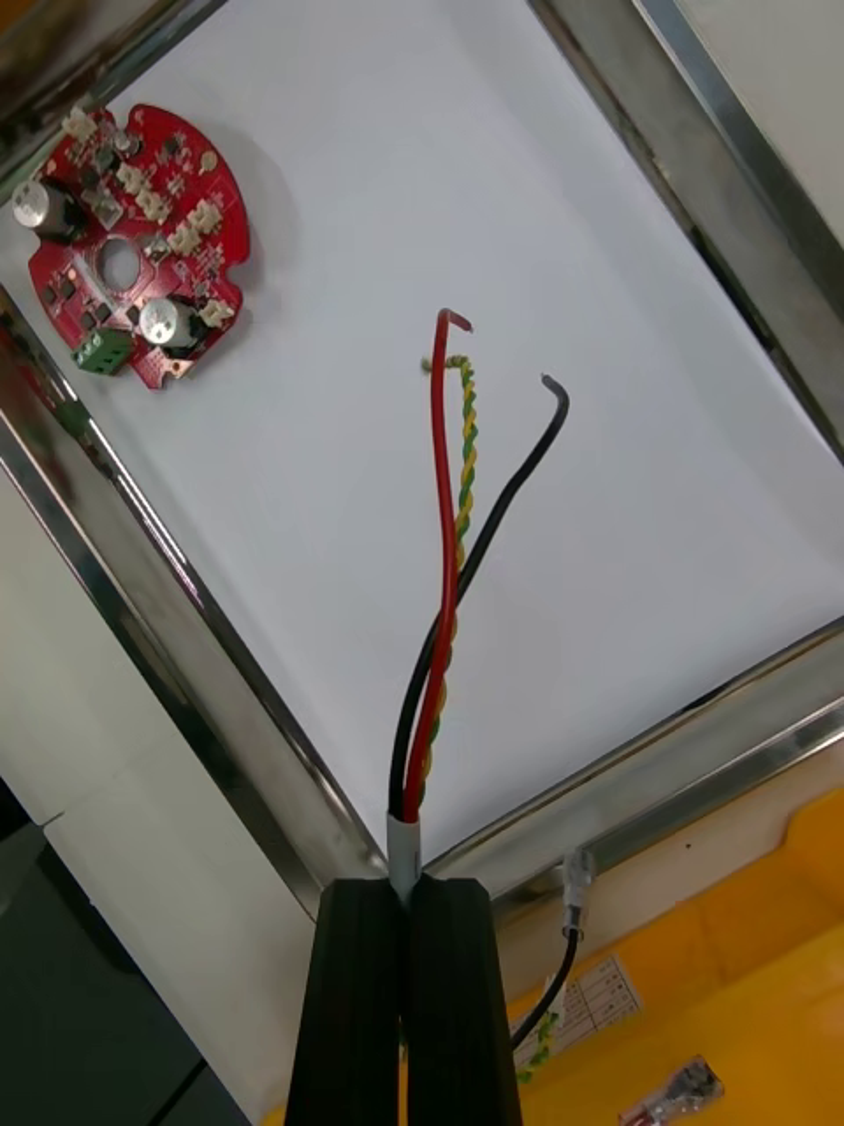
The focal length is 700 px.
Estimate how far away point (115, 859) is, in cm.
28.3
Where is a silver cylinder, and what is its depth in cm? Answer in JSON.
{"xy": [162, 322], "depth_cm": 23.2}
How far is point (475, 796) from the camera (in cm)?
25.8
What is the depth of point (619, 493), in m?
0.242
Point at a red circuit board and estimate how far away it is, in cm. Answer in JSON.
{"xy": [180, 169], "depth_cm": 23.4}
